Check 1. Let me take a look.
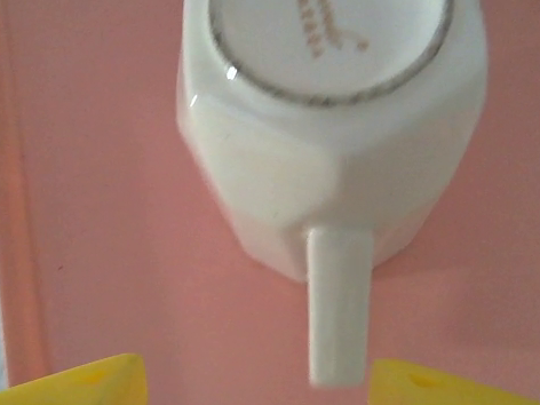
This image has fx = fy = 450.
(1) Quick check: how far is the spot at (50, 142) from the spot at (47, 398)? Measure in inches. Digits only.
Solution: 6.5
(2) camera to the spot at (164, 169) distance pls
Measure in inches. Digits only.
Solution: 7.9
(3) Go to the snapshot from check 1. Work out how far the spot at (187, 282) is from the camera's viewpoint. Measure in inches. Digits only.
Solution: 7.3
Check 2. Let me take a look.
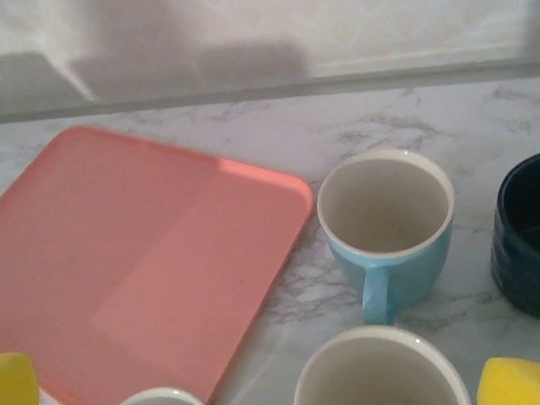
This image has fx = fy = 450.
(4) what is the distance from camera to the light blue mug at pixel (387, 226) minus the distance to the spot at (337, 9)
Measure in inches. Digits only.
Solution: -5.2
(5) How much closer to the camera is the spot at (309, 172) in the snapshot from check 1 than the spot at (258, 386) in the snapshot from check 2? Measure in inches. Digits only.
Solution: 9.7
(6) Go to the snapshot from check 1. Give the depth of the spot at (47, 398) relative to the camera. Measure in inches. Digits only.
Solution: 2.8
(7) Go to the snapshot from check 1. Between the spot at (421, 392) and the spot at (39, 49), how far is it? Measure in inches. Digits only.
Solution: 9.2
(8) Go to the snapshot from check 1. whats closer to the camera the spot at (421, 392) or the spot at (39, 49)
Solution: spot at (421, 392)
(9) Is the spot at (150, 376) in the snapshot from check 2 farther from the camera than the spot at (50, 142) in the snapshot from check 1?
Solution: Yes.
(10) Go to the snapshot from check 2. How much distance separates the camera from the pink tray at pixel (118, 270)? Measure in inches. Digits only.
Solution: 17.1
